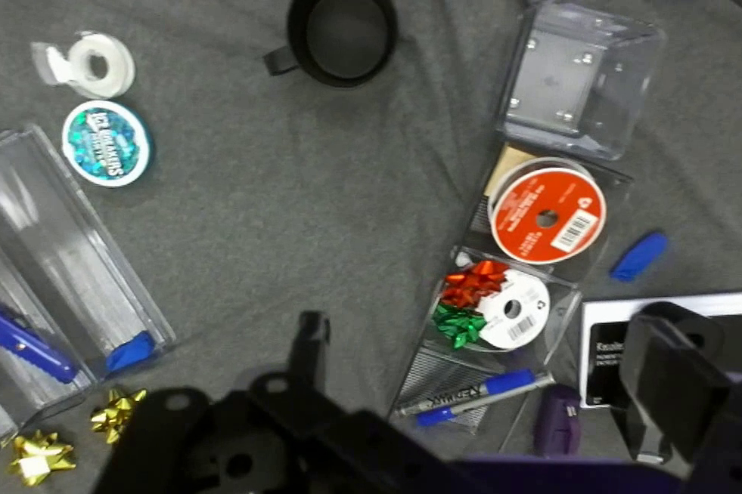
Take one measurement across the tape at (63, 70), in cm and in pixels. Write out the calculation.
Real span ≈ 9.0 cm
Edges: (35, 65), (134, 65)
Span in the image = 134 − 35 = 99 px
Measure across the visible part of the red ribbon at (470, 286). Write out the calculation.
Real span ≈ 6.8 cm
Edges: (441, 299), (504, 273)
Span in the image = √((504 − 441)² + (299 − 273)²) = 68 px
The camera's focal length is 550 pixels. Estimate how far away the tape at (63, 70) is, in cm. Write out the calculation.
Depth = focal length × real span / span in the image = 550 × 9.0 / 99 = 50.0 cm
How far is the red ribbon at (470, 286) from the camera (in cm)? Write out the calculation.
Depth = focal length × real span / span in the image = 550 × 6.8 / 68 = 55.0 cm
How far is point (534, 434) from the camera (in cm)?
64.6
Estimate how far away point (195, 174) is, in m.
0.54
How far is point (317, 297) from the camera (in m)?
0.59
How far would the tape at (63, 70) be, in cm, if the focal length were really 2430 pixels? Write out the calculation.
Depth = focal length × real span / span in the image = 2430 × 9.0 / 99 = 220.9 cm
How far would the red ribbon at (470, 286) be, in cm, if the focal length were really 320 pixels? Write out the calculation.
Depth = focal length × real span / span in the image = 320 × 6.8 / 68 = 32.0 cm
